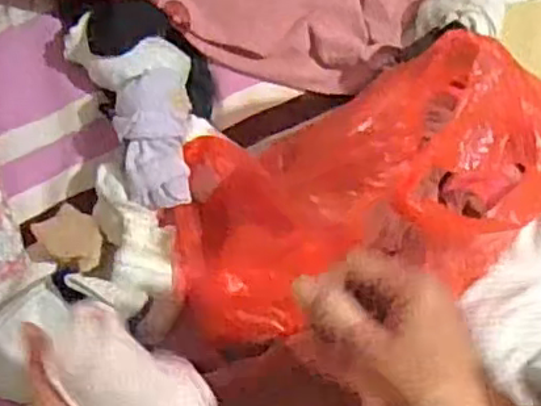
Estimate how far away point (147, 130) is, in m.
0.592
